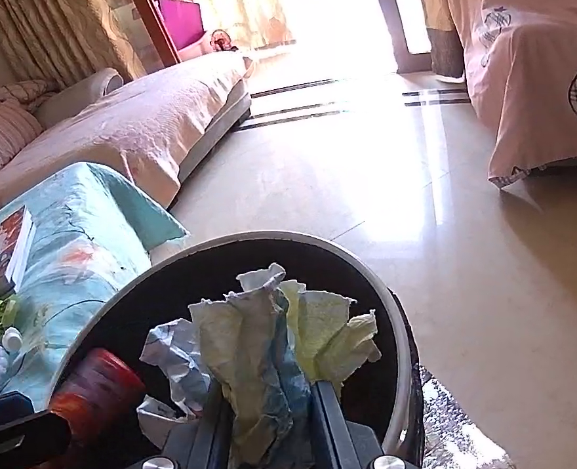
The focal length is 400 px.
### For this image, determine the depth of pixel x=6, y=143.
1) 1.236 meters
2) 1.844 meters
2

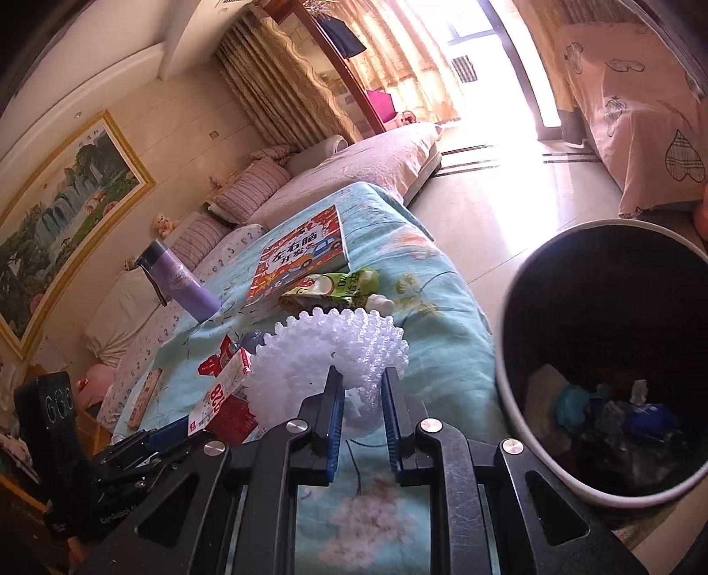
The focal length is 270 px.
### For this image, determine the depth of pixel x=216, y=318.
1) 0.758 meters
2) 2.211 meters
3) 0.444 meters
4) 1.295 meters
3

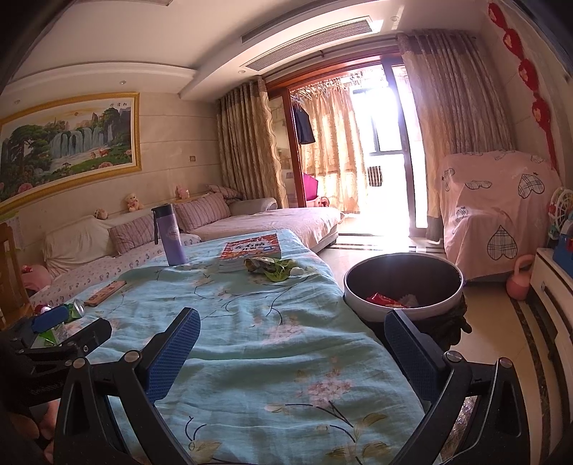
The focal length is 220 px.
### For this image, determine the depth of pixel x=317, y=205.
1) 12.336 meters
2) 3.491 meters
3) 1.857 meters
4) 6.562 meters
2

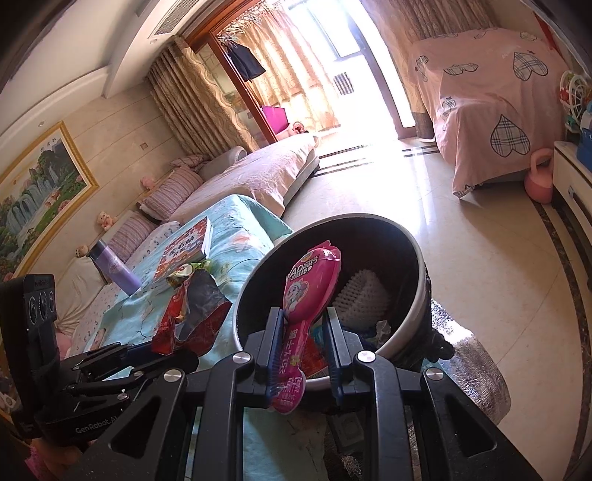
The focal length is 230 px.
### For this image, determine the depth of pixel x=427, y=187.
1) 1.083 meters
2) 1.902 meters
1

